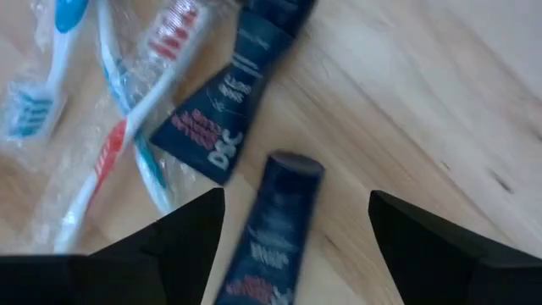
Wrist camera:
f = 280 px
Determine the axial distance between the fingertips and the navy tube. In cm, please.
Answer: 1.1 centimetres
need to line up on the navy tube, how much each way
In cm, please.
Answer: Left by 1.0 centimetres, down by 1.9 centimetres
